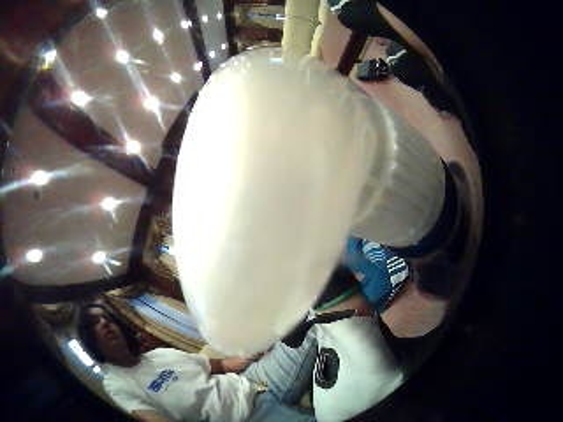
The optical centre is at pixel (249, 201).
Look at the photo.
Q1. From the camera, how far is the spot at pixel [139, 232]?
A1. 3.47 m

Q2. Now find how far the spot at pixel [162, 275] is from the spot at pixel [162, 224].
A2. 1.57 m

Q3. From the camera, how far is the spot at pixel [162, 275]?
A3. 3.31 m

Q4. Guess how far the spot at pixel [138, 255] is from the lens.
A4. 3.36 m

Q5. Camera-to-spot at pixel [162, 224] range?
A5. 3.58 m

